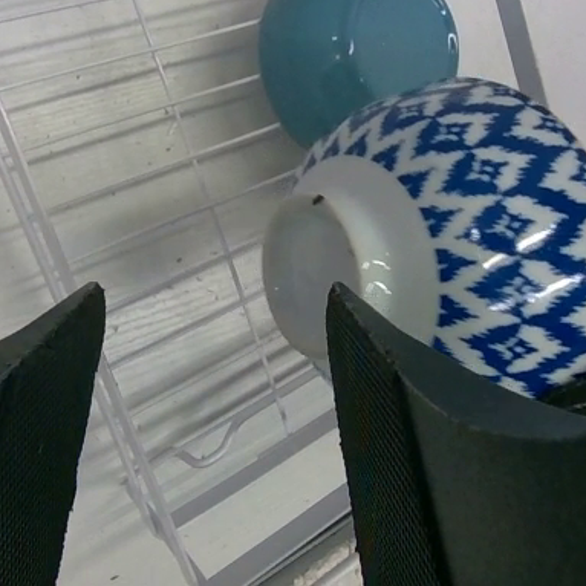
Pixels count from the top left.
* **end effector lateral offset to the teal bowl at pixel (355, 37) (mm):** right by 62
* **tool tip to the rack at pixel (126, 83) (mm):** 198
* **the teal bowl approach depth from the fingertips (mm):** 168
